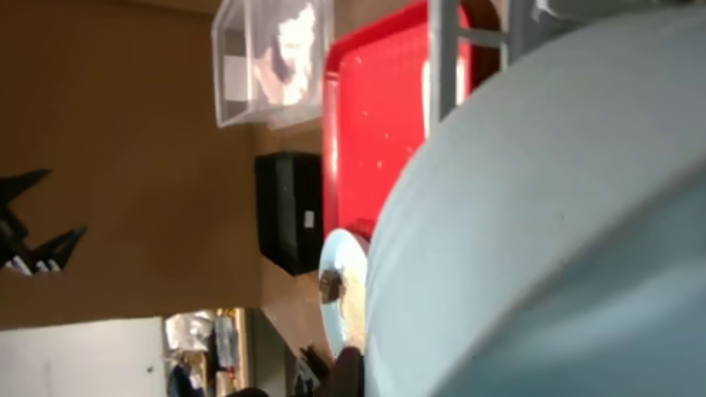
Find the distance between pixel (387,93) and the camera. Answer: About 455 mm from the camera.
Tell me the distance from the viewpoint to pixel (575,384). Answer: Close to 133 mm.
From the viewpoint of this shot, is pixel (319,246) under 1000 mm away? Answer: yes
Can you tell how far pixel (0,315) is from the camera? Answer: Roughly 916 mm from the viewpoint.
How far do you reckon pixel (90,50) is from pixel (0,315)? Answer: approx 548 mm
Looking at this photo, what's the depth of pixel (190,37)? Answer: Its depth is about 1038 mm.
